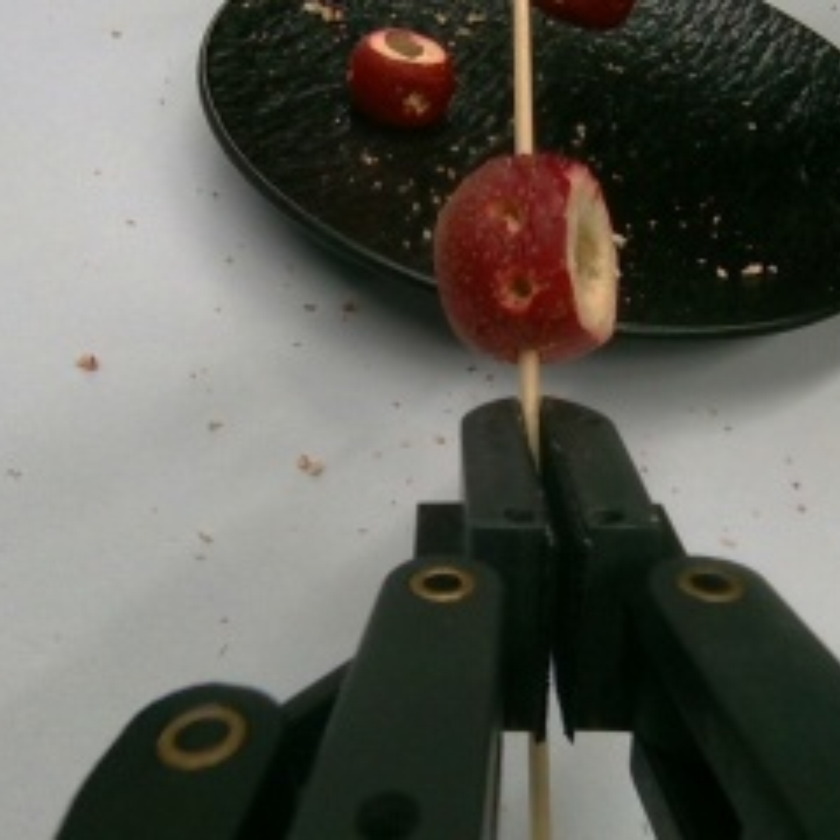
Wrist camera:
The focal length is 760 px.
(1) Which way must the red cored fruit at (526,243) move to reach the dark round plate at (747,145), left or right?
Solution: Right.
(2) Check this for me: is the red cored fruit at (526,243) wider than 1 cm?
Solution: Yep.
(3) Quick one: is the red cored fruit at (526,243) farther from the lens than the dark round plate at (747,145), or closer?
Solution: Closer.
